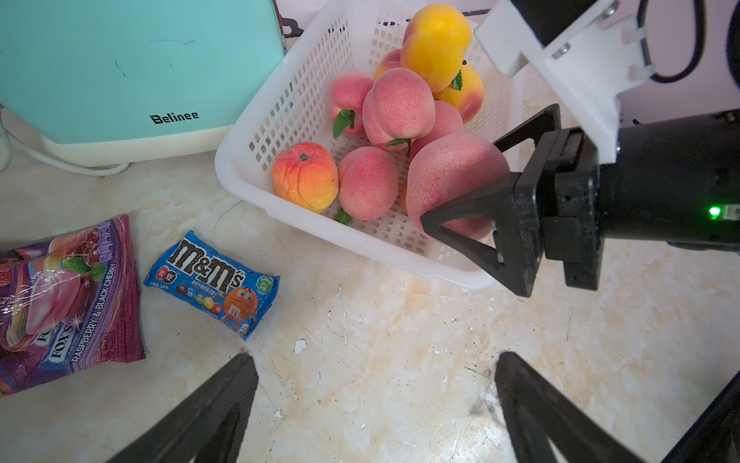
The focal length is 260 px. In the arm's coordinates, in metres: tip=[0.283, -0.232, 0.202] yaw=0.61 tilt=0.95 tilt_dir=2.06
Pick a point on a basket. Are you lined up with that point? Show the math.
Basket: at (361, 244)
Spot straight below the gripper: (343, 366)
Offset right in the picture ≈ 0.004 m
Offset up in the picture ≈ 0.080 m
Picture right, in the arm's axes = (cos(yaw), sin(yaw)) = (cos(0.61), sin(0.61)) = (0.820, 0.573)
Picture up, in the arm's axes = (-sin(yaw), cos(yaw)) = (-0.573, 0.820)
Move = offset right · picture right + offset up · picture up = 0.004 · (0.820, 0.573) + 0.080 · (-0.573, 0.820) = (-0.043, 0.068) m
Target = tip + move = (0.283, -0.232) + (-0.043, 0.068) = (0.240, -0.164) m
Length of the move = √((-0.043)² + 0.068²) = 0.080 m
Lined up (within 0.02 m)? 0.080 ≥ 0.02, so no
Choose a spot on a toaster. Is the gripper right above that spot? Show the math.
Toaster: at (120, 60)
Spot straight below the gripper: (343, 366)
Offset right in the picture ≈ -0.202 m
Offset up in the picture ≈ 0.213 m
Picture right, in the arm's axes = (cos(yaw), sin(yaw)) = (cos(0.61), sin(0.61)) = (0.820, 0.573)
Picture up, in the arm's axes = (-sin(yaw), cos(yaw)) = (-0.573, 0.820)
Move = offset right · picture right + offset up · picture up = -0.202 · (0.820, 0.573) + 0.213 · (-0.573, 0.820) = (-0.288, 0.059) m
Target = tip + move = (0.283, -0.232) + (-0.288, 0.059) = (-0.005, -0.173) m
Length of the move = √((-0.288)² + 0.059²) = 0.294 m
Lined up (within 0.02 m)? 0.294 ≥ 0.02, so no
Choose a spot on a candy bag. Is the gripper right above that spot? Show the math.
Candy bag: at (68, 296)
Spot straight below the gripper: (343, 366)
Offset right in the picture ≈ -0.244 m
Offset up in the picture ≈ 0.052 m
Picture right, in the arm's axes = (cos(yaw), sin(yaw)) = (cos(0.61), sin(0.61)) = (0.820, 0.573)
Picture up, in the arm's axes = (-sin(yaw), cos(yaw)) = (-0.573, 0.820)
Move = offset right · picture right + offset up · picture up = -0.244 · (0.820, 0.573) + 0.052 · (-0.573, 0.820) = (-0.230, -0.097) m
Target = tip + move = (0.283, -0.232) + (-0.230, -0.097) = (0.053, -0.329) m
Length of the move = √((-0.230)² + (-0.097)²) = 0.250 m
Lined up (within 0.02 m)? 0.250 ≥ 0.02, so no
